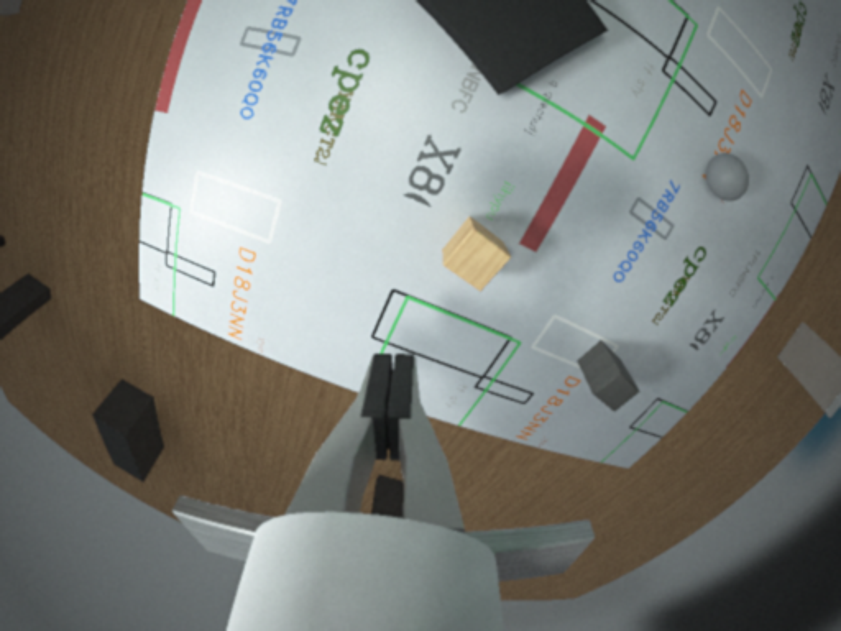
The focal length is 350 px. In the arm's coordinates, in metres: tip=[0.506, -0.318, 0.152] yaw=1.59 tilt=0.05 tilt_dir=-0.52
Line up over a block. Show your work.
Block: at (475, 253)
Spot straight below the gripper: (414, 248)
Offset right in the picture ≈ 0.042 m
Offset up in the picture ≈ 0.010 m
Picture right, in the arm's axes = (cos(yaw), sin(yaw)) = (cos(1.59), sin(1.59)) = (-0.019, 1.000)
Picture up, in the arm's axes = (-sin(yaw), cos(yaw)) = (-1.000, -0.019)
Move = offset right × picture right + offset up × picture up = 0.042 × (-0.019, 1.000) + 0.010 × (-1.000, -0.019) = (-0.011, 0.042) m
Goal = tip + move = (0.506, -0.318) + (-0.011, 0.042) = (0.495, -0.276) m
Distance to move = √((-0.011)² + 0.042²) = 0.043 m
Lined up already (within 0.02 m)? 0.043 ≥ 0.02, so no
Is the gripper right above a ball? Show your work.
Ball: at (726, 176)
Spot straight below the gripper: (414, 248)
Offset right in the picture ≈ 0.236 m
Offset up in the picture ≈ 0.093 m
Picture right, in the arm's axes = (cos(yaw), sin(yaw)) = (cos(1.59), sin(1.59)) = (-0.019, 1.000)
Picture up, in the arm's axes = (-sin(yaw), cos(yaw)) = (-1.000, -0.019)
Move = offset right × picture right + offset up × picture up = 0.236 × (-0.019, 1.000) + 0.093 × (-1.000, -0.019) = (-0.097, 0.234) m
Goal = tip + move = (0.506, -0.318) + (-0.097, 0.234) = (0.409, -0.084) m
Distance to move = √((-0.097)² + 0.234²) = 0.253 m
Lined up (within 0.02 m)? 0.253 ≥ 0.02, so no
